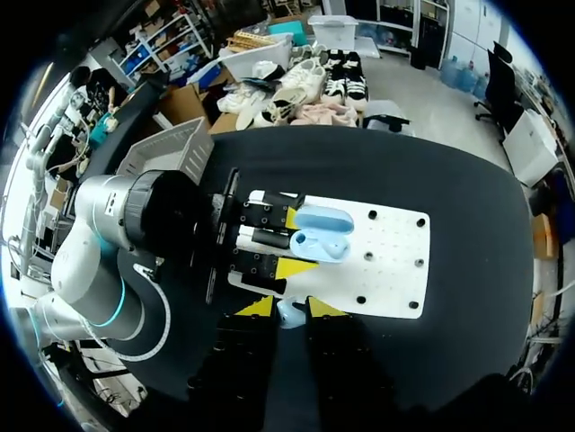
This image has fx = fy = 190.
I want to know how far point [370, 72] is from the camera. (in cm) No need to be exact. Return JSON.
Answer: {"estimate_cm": 150}
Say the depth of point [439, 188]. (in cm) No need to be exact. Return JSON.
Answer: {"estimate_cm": 26}
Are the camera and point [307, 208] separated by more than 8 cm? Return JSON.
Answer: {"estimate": true}
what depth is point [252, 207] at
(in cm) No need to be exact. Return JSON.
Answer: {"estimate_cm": 17}
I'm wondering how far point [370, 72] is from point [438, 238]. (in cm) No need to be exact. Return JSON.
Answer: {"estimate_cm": 228}
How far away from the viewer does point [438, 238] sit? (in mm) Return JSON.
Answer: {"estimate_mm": 235}
